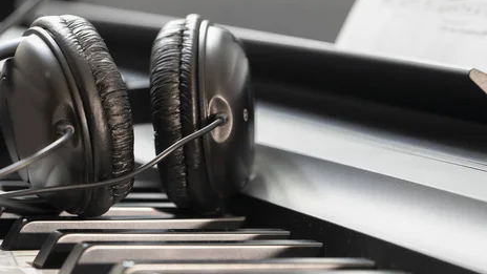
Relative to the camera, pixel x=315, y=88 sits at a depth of 686 mm.
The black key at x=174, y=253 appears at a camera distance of 507 mm.
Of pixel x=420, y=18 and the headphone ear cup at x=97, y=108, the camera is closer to the headphone ear cup at x=97, y=108.
